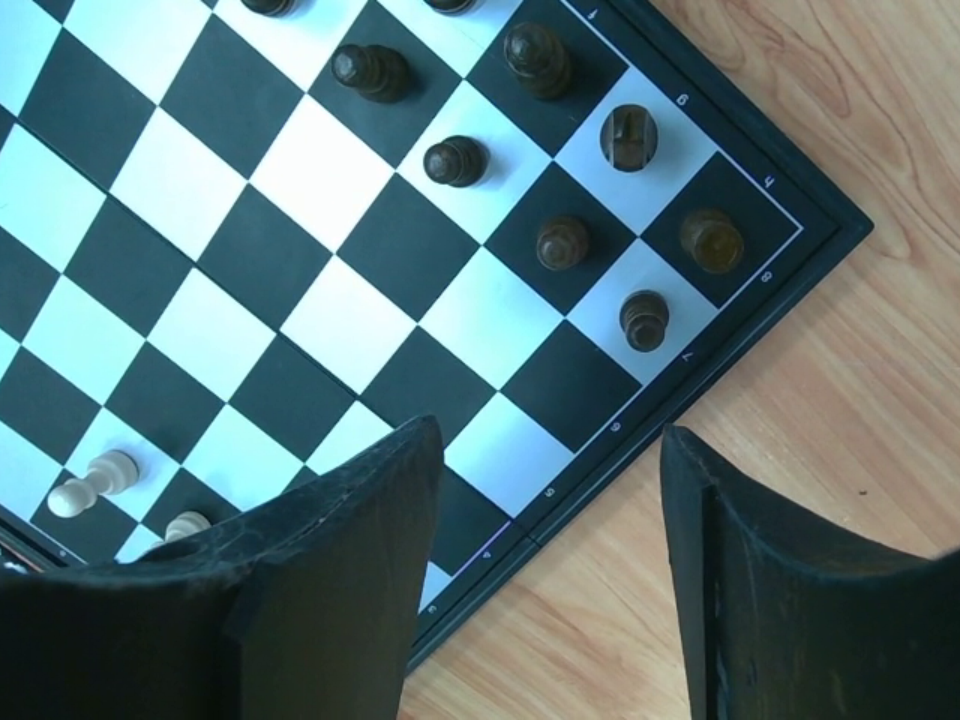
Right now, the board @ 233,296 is 13.8 cm from the gripper tips.
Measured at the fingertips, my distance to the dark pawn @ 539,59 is 9.0 cm.
